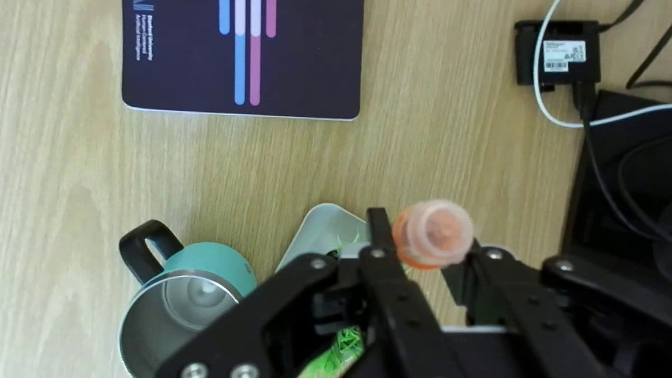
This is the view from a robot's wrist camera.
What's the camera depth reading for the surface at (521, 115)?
It's roughly 0.422 m from the lens.
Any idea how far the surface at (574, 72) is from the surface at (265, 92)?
It's about 0.301 m.
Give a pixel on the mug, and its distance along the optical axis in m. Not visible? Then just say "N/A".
(178, 314), 0.379 m
